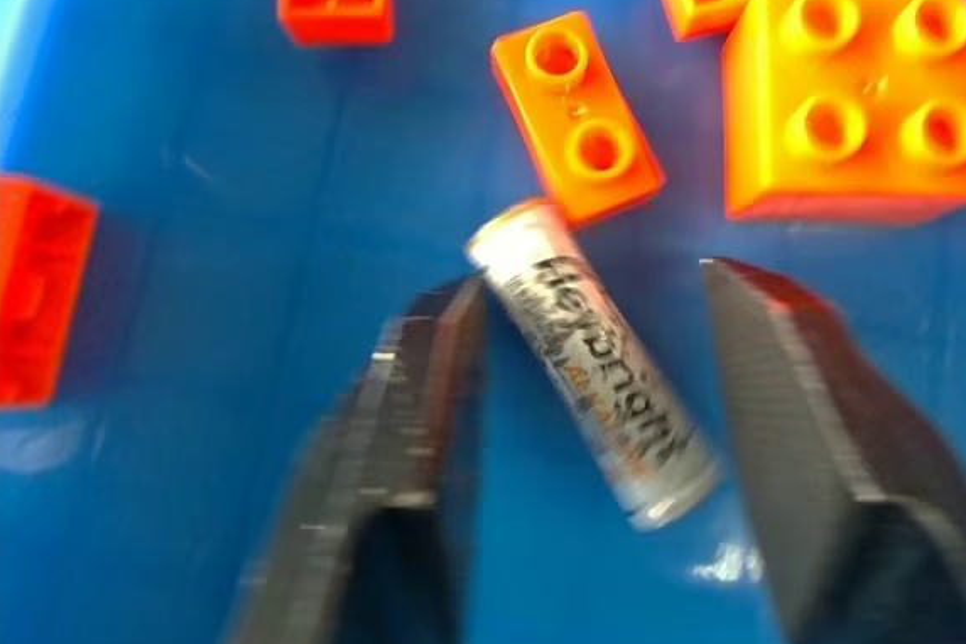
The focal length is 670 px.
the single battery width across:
1.3 cm
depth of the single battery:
9.2 cm
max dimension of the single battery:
4.8 cm
